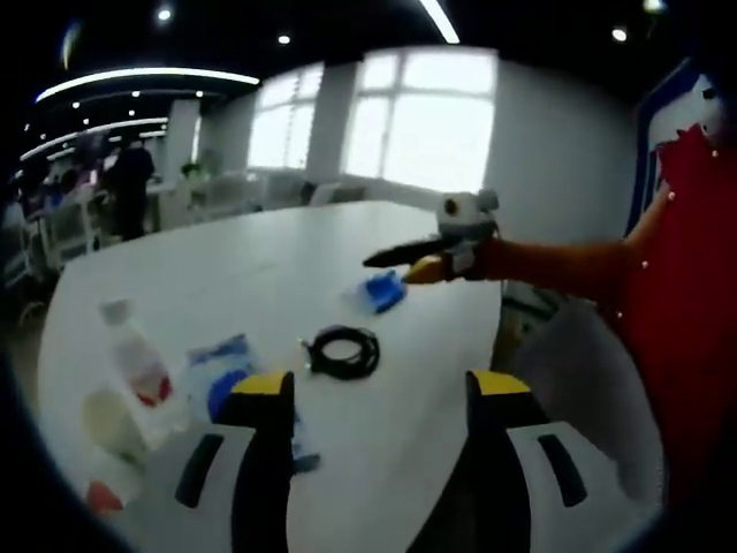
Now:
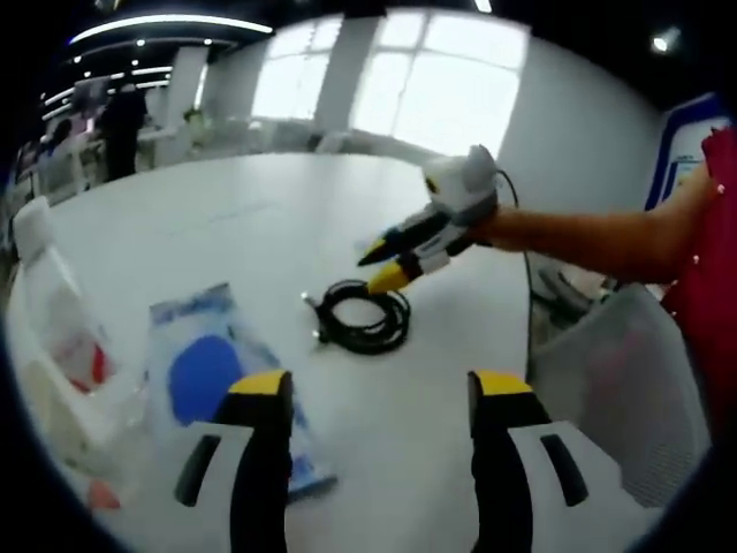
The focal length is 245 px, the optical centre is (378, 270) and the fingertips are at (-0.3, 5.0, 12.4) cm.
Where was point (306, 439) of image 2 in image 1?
[302, 435]
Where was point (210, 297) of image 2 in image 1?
[231, 344]
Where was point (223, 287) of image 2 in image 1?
[241, 337]
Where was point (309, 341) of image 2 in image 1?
[304, 371]
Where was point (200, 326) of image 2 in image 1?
[227, 364]
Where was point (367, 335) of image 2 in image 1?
[347, 365]
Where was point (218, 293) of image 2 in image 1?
[237, 341]
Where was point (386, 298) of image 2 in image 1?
[362, 337]
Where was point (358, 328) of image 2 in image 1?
[340, 361]
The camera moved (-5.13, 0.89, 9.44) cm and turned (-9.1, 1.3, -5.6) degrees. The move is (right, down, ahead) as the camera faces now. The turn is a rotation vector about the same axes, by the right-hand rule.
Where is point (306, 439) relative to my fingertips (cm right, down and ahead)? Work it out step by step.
In image 1: (302, 435)
Lens distortion: too large to triangulate
Depth ≈ 15.0 cm
Right of the camera ≈ -5.5 cm
Down from the camera ≈ 13.1 cm
Offset = (right, down, depth) − fingertips = (-5.5, 13.1, 15.0) − (-0.3, 5.0, 12.4) = (-5.2, 8.1, 2.6) cm
Between the fingers? no
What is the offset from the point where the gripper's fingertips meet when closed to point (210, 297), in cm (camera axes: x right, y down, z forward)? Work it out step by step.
In image 1: (231, 344)
Lens distortion: too large to triangulate
Depth ≈ 21.1 cm
Right of the camera ≈ -17.6 cm
Down from the camera ≈ 2.9 cm
Offset = (right, down, depth) − fingertips = (-17.6, 2.9, 21.1) − (-0.3, 5.0, 12.4) = (-17.3, -2.1, 8.7) cm
Between the fingers? no
